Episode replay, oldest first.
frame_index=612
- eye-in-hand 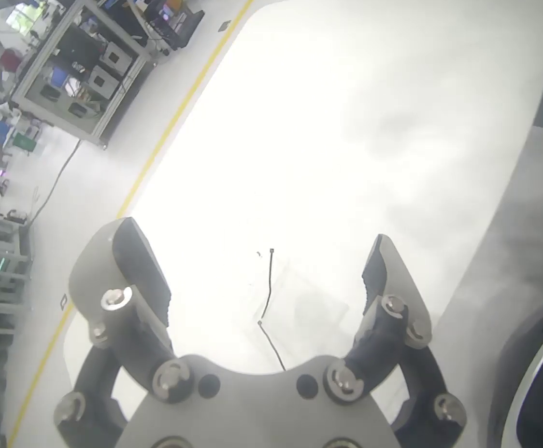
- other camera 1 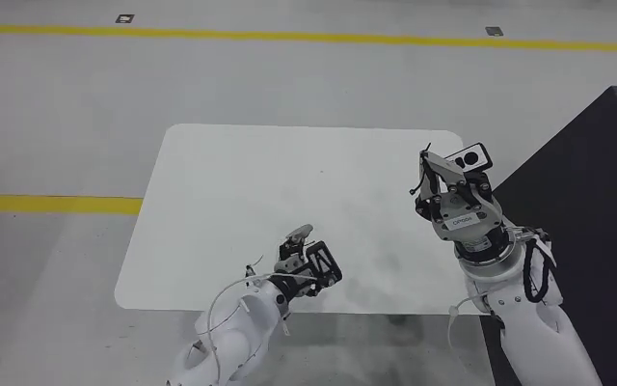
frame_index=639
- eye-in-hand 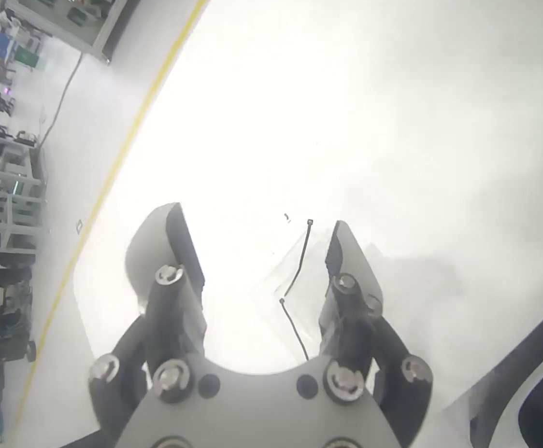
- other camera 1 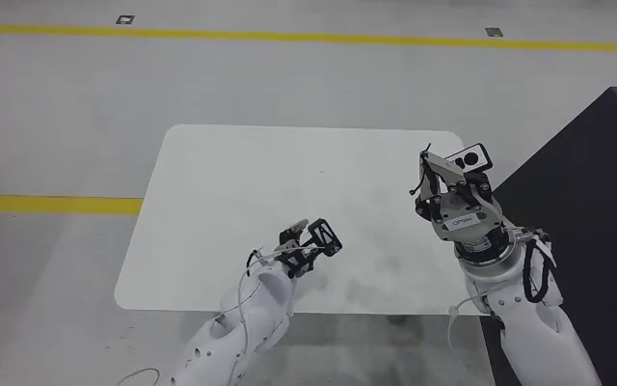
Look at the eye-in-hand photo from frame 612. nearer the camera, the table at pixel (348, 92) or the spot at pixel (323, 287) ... the spot at pixel (323, 287)
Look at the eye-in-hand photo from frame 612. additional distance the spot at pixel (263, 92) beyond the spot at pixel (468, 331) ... 24.5cm
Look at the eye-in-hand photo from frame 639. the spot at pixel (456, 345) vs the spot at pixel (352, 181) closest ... the spot at pixel (456, 345)
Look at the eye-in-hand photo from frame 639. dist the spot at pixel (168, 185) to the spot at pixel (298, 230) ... 25.0cm
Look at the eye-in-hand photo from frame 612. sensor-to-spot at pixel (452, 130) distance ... 25.7cm
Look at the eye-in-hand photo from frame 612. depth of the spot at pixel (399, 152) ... 28.1cm
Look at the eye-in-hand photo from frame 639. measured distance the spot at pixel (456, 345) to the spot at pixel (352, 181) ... 16.1cm
